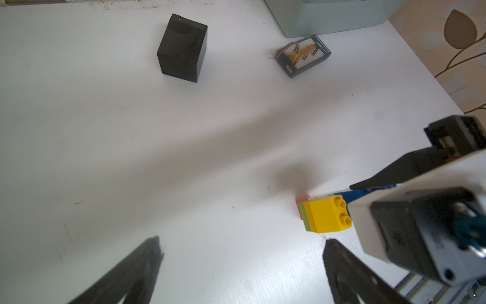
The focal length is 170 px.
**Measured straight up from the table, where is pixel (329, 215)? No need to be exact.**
Relative to the table, the height of pixel (329, 215) is 108 millimetres.

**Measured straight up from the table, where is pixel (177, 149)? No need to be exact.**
Pixel (177, 149) is 0 millimetres above the table.

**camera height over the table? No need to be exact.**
The camera is 286 millimetres above the table.

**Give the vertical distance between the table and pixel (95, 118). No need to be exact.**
Measured up from the table, pixel (95, 118) is at 0 millimetres.

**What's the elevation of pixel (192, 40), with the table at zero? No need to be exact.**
Pixel (192, 40) is 47 millimetres above the table.

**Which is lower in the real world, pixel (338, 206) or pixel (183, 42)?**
The one that's lower is pixel (183, 42).

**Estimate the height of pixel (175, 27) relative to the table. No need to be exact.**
Pixel (175, 27) is 47 millimetres above the table.

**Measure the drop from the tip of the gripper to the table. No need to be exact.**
The tool tip's height over the table is 181 millimetres.

